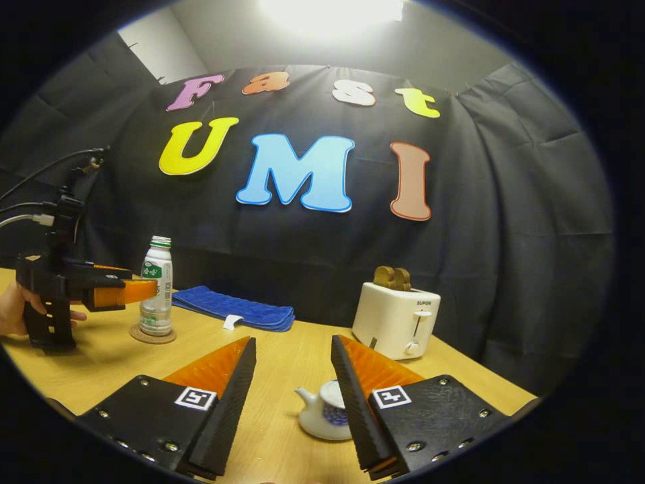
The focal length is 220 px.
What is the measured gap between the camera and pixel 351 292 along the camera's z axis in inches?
24.28

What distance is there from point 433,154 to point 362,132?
0.282 m

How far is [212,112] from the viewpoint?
2.266ft

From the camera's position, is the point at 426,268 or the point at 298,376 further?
the point at 426,268

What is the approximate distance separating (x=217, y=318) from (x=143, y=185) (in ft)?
2.174

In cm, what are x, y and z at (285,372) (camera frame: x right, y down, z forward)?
(-5.2, 24.3, 28.5)

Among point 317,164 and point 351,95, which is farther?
point 351,95

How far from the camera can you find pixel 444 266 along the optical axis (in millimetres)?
613

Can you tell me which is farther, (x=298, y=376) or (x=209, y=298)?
(x=209, y=298)

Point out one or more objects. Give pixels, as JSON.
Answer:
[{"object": "teapot", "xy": [325, 417]}]

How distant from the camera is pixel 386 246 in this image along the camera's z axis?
629 millimetres

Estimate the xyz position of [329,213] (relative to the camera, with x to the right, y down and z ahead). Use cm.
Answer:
(2.2, -9.6, 63.2)

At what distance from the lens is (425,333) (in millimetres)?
349

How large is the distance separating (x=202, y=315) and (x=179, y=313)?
0.207 ft

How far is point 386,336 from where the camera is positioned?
0.358 m

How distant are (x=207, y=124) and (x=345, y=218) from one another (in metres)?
0.720

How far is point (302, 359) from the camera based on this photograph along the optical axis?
1.136ft

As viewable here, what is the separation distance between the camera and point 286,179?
64.0 cm
